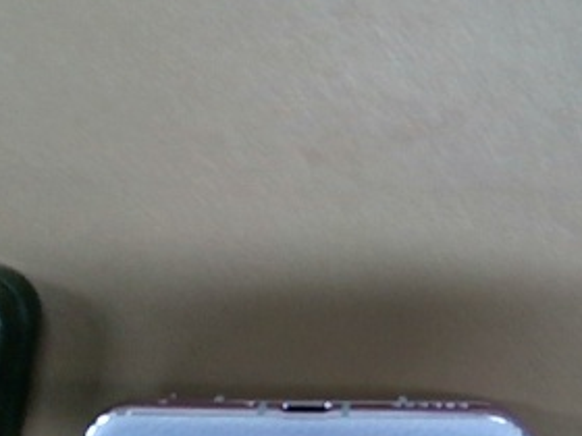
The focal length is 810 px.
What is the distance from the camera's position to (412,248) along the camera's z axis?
13.9 centimetres

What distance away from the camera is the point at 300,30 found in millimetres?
141

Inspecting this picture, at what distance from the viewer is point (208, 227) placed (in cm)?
14.5

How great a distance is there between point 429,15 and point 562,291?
5.2 centimetres

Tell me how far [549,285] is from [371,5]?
0.186 ft

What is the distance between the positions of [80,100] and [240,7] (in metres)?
0.033

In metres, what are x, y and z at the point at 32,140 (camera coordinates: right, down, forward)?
(-0.046, -0.014, 0.149)

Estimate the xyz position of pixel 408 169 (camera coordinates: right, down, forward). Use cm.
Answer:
(2.0, -0.8, 13.9)

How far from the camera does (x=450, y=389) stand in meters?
0.139

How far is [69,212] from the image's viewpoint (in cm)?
14.9

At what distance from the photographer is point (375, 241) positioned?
0.140 m

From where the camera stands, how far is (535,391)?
0.137 m

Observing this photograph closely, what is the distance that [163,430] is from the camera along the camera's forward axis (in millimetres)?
127

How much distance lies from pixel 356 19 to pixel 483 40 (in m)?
0.022

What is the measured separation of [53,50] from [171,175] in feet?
0.098

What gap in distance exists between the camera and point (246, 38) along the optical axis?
0.142m

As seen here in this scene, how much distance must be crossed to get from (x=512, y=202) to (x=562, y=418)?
0.129ft

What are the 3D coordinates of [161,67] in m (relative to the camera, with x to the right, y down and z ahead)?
(-0.022, -0.026, 0.145)
